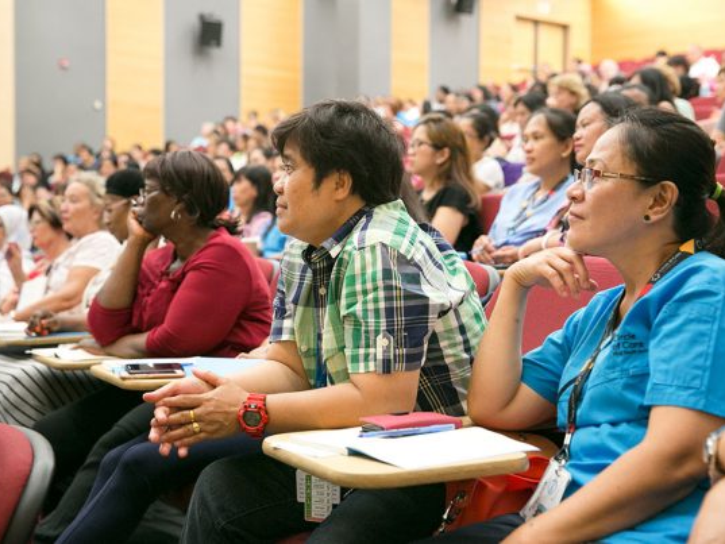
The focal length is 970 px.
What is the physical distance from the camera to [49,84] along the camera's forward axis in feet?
40.4

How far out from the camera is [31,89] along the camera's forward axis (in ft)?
39.9

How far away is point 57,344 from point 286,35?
39.0 ft

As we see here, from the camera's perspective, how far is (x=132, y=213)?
109 inches

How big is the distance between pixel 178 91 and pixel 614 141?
1254cm

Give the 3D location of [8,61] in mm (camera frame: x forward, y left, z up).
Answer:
(11875, 4357, 2594)

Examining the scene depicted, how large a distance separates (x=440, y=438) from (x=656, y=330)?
0.33 meters

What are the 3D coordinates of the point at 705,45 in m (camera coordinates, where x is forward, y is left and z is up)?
(15.04, -5.29, 3.50)

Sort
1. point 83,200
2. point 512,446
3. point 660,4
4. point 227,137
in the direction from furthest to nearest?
point 660,4 → point 227,137 → point 83,200 → point 512,446

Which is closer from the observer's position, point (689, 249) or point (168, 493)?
point (689, 249)

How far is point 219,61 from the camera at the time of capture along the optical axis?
13691 millimetres

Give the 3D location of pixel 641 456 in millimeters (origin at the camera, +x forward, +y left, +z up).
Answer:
(1226, -352, -233)

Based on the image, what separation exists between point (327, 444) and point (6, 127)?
11609 millimetres

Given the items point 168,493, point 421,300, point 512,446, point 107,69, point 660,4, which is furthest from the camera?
point 660,4

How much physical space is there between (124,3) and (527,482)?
41.0 feet

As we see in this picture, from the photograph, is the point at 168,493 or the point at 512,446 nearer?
the point at 512,446

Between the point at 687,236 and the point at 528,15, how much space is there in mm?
14969

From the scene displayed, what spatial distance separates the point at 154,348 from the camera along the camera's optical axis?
2.59 meters

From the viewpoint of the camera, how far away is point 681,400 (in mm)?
1215

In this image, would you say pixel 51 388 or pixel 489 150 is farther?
pixel 489 150

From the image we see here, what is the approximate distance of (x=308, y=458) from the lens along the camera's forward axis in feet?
4.20

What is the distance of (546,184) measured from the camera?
3485 millimetres

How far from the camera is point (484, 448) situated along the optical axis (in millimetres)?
1320
